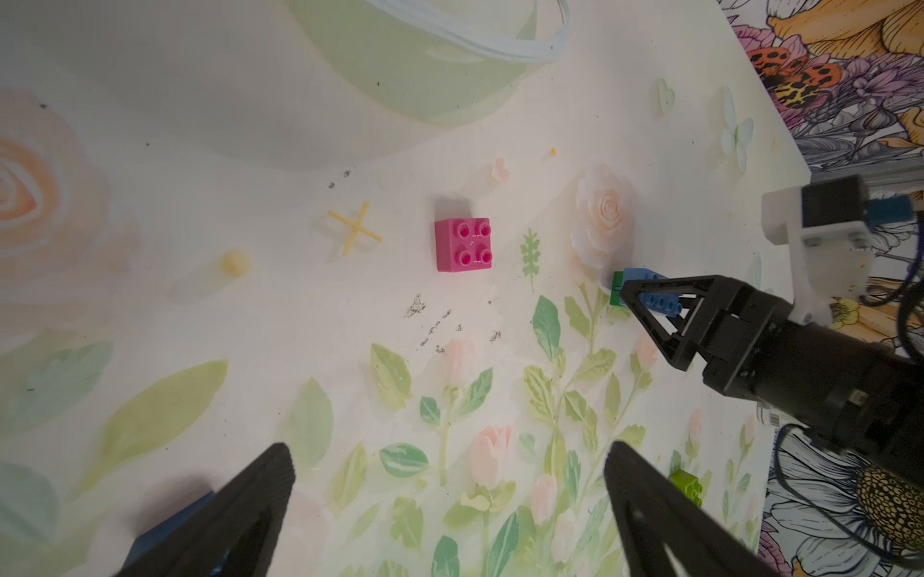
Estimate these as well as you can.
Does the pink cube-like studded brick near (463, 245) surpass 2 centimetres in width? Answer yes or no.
yes
